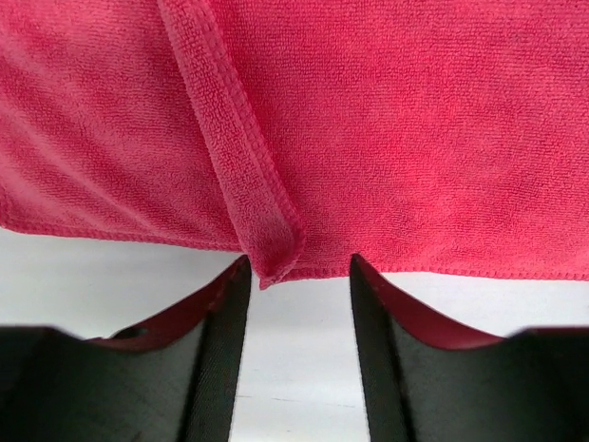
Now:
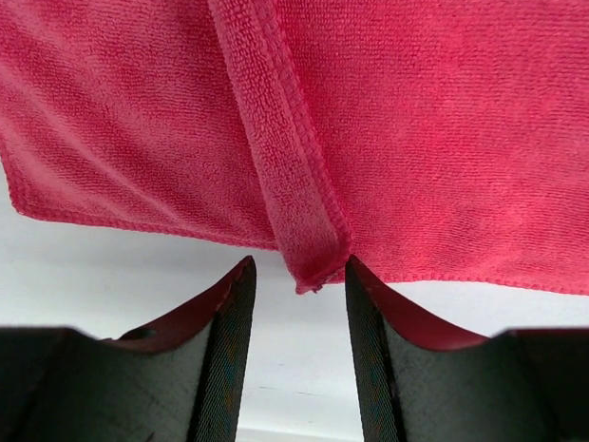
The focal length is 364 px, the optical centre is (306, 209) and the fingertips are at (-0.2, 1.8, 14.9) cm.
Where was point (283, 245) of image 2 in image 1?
[245, 244]
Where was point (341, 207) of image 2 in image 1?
[293, 206]
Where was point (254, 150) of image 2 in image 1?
[213, 157]
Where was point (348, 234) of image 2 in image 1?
[300, 230]
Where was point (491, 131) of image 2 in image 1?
[412, 134]
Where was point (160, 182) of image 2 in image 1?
[133, 192]
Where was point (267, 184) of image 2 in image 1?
[226, 187]
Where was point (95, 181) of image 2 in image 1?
[73, 194]
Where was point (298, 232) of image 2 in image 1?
[257, 229]
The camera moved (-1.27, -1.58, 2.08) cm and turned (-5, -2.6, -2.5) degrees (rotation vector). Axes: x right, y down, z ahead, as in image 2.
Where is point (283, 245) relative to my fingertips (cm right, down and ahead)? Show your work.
Match in image 1: (245, 244)
Lens distortion: small
Corrected for the turn = (245, 244) rotated by (5, 2.6, 2.5) degrees = (261, 210)
Disparity in y = 210 − 245 = -35 px
Pixels from centre = 210 − 209 = 1 px
Depth = (focal length × move down − pixels from centre × move ahead) / disparity = (364 × (-1.58) − 1 × 2.08) / (-35) = (-575.12 − 2.08) / (-35) = -577.2 / (-35) = 16.5 cm
Right of the camera = (x − centre x) × depth / focal length = (283 − 306) × 16.5 / 364 = -1.0 cm
Down from the camera = (y − centre y) × depth / focal length = (245 − 209) × 16.5 / 364 = 1.6 cm
From the fingertips = (right, down, depth) − fingertips = (-1.0, 1.6, 16.5) − (-0.2, 1.8, 14.9) = (-0.8, -0.2, 1.6) cm
Between the fingers? maybe
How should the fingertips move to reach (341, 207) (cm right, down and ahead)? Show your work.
Match in image 1: (293, 206)
Lens distortion: small
Corrected for the turn = (293, 206) rotated by (5, 2.6, 2.5) degrees = (310, 174)
Disparity in y = 174 − 207 = -33 px
Pixels from centre = 174 − 209 = -35 px
Depth = (focal length × move down − pixels from centre × move ahead) / disparity = (364 × (-1.58) − (-35) × 2.08) / (-33) = (-575.12 − (-72.8)) / (-33) = -502.32 / (-33) = 15.2 cm
Right of the camera = (x − centre x) × depth / focal length = (341 − 306) × 15.2 / 364 = 1.5 cm
Down from the camera = (y − centre y) × depth / focal length = (207 − 209) × 15.2 / 364 = -0.1 cm
From the fingertips = (right, down, depth) − fingertips = (1.5, -0.1, 15.2) − (-0.2, 1.8, 14.9) = (1.7, -1.9, 0.3) cm
Between the fingers? no
